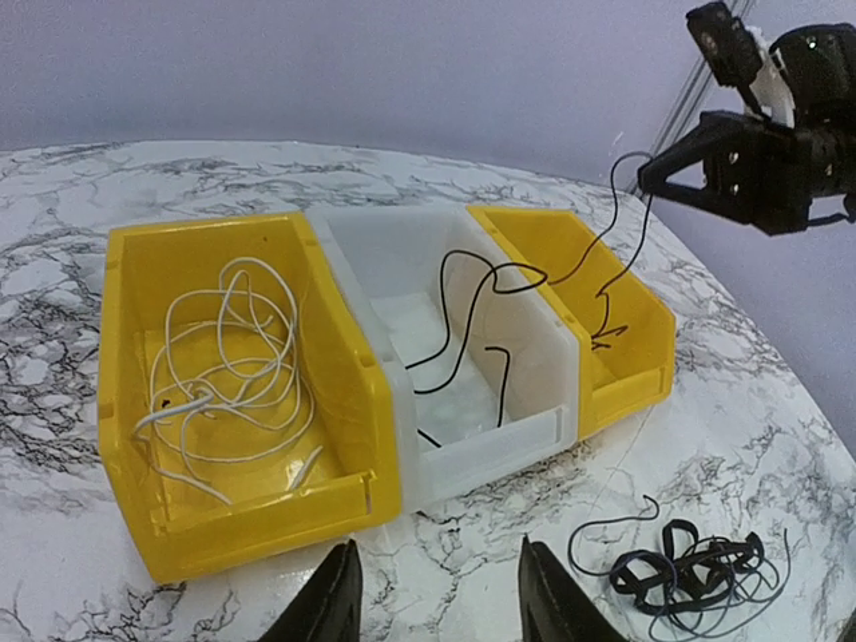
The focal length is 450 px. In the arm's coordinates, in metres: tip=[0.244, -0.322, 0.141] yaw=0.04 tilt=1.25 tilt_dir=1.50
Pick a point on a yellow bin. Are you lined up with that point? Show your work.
Yellow bin: at (189, 535)
Going straight down, the gripper lands at: (355, 632)
Offset right in the picture: about -0.077 m
Offset up in the picture: about 0.021 m
Picture right, in the arm's axes = (cos(yaw), sin(yaw)) = (cos(0.04), sin(0.04)) = (0.999, 0.040)
Picture up, in the arm's axes = (-sin(yaw), cos(yaw)) = (-0.040, 0.999)
Move = offset right * picture right + offset up * picture up = -0.077 * (0.999, 0.040) + 0.021 * (-0.040, 0.999) = (-0.078, 0.018) m
Goal = tip + move = (0.244, -0.322) + (-0.078, 0.018) = (0.166, -0.304) m
Distance to move = sqrt((-0.078)^2 + 0.018^2) = 0.080 m
Lined up (within 0.02 m)? 0.080 >= 0.02, so no
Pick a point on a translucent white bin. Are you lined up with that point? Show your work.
Translucent white bin: at (384, 253)
Going straight down, the gripper lands at: (355, 632)
Offset right in the picture: about -0.012 m, after correcting for the viewing angle (in raw pixels, the point is right of the landing spot)
Offset up in the picture: about 0.232 m
Picture right, in the arm's axes = (cos(yaw), sin(yaw)) = (cos(0.04), sin(0.04)) = (0.999, 0.040)
Picture up, in the arm's axes = (-sin(yaw), cos(yaw)) = (-0.040, 0.999)
Move = offset right * picture right + offset up * picture up = -0.012 * (0.999, 0.040) + 0.232 * (-0.040, 0.999) = (-0.021, 0.231) m
Goal = tip + move = (0.244, -0.322) + (-0.021, 0.231) = (0.223, -0.091) m
Distance to move = sqrt((-0.021)^2 + 0.231^2) = 0.232 m
Lined up (within 0.02 m)? 0.232 >= 0.02, so no
